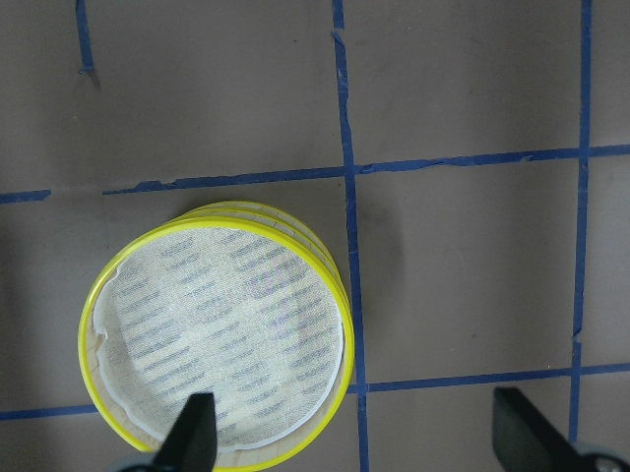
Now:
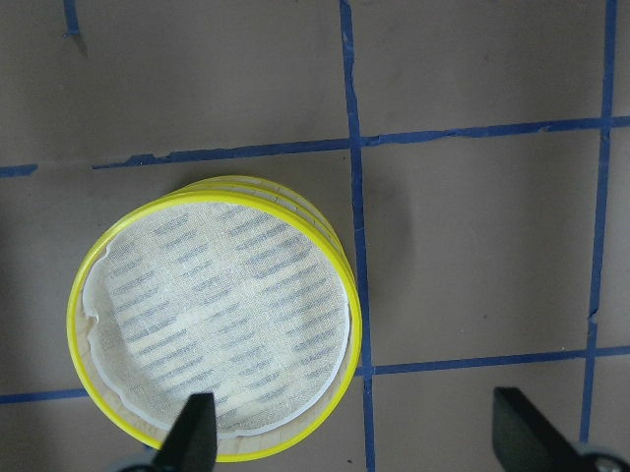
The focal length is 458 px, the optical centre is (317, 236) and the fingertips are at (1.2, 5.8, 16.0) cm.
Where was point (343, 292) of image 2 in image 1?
[337, 312]
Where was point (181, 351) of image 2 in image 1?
[184, 367]
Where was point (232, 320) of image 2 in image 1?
[233, 337]
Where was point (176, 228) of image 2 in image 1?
[181, 251]
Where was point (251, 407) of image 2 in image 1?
[250, 422]
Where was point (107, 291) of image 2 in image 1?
[116, 310]
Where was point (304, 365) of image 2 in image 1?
[300, 381]
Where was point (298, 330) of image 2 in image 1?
[295, 348]
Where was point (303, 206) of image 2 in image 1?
[300, 231]
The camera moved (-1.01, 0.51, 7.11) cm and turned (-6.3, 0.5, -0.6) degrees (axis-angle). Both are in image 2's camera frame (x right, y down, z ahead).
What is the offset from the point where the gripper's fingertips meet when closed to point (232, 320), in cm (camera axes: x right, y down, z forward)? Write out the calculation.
Match in image 1: (233, 337)
Lens distortion: too large to triangulate
Estimated depth ~ 34.2 cm
Right of the camera = (x - centre x) * depth / focal length = (232 - 317) * 34.2 / 458 = -6.3 cm
Down from the camera = (y - centre y) * depth / focal length = (320 - 236) * 34.2 / 458 = 6.3 cm
Offset = (right, down, depth) - fingertips = (-6.3, 6.3, 34.2) - (1.2, 5.8, 16.0) = (-7.5, 0.5, 18.2) cm
Is that point where the fingertips would close? no
